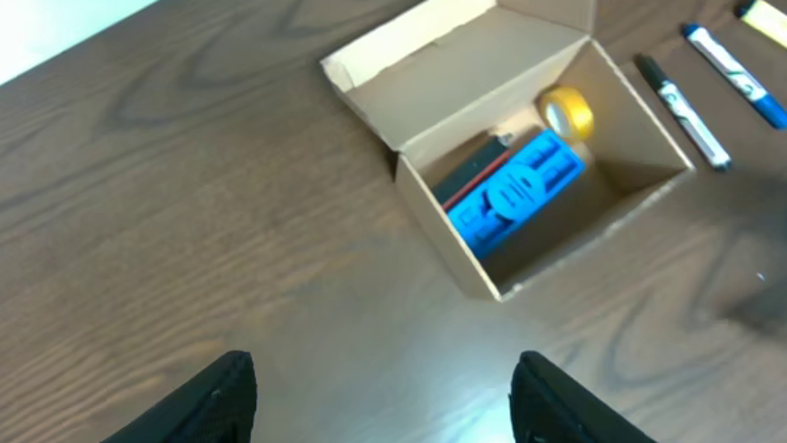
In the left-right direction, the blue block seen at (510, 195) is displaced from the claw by twelve centimetres right.
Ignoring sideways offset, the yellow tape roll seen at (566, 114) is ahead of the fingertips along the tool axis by thirty-five centimetres.
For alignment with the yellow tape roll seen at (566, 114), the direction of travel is right.
